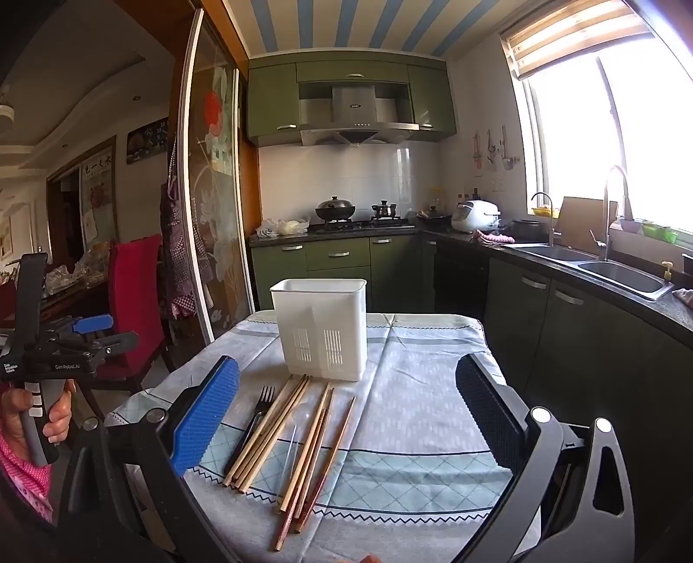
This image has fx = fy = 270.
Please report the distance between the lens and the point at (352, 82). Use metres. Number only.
1.72
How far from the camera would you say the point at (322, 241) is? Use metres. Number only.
1.88
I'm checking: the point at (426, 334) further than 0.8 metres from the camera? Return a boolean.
false
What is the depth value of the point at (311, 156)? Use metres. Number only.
2.19
